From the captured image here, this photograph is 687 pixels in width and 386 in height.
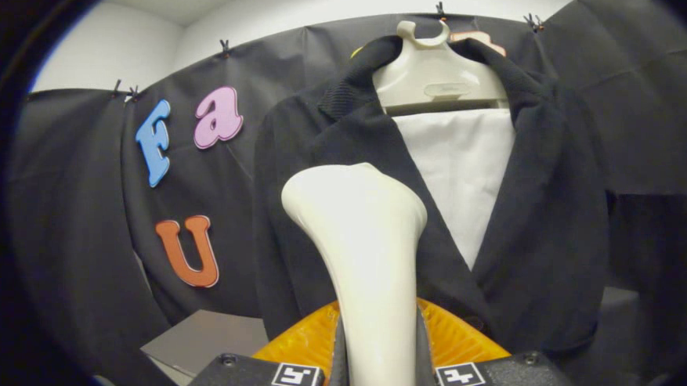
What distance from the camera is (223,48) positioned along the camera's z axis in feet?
2.312

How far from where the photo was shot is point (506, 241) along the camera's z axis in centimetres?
16.4

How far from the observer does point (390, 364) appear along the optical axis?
8.3 cm

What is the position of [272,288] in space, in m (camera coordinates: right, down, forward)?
(-0.066, 0.095, 0.202)

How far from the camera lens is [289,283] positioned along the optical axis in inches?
7.93

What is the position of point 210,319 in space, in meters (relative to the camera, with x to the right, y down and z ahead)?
(-0.393, 0.390, 0.543)

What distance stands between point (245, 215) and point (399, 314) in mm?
694

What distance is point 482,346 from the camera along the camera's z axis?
7.1cm

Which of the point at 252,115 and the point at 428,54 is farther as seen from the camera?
the point at 252,115

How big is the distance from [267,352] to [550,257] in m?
0.224

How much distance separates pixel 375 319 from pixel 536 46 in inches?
42.97

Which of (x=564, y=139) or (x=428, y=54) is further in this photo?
(x=428, y=54)

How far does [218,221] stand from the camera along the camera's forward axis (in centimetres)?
73.0

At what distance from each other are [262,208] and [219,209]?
605 millimetres

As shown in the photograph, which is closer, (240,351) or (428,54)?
(428,54)

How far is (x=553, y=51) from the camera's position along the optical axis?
49.2 centimetres

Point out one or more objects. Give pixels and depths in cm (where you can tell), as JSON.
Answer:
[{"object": "cream hanger", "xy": [434, 74]}, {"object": "cream garment steamer", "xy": [366, 259]}, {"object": "white panel", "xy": [465, 166]}, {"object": "black jacket", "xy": [542, 228], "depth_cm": 16.2}]

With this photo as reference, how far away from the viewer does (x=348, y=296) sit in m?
0.110
